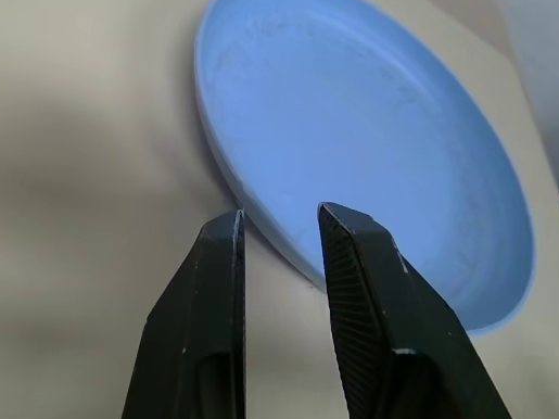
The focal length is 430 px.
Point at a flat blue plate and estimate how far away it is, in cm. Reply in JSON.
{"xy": [373, 147], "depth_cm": 22.8}
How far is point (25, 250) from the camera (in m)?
0.124
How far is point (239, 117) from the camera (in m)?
0.182
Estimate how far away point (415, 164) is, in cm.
23.8
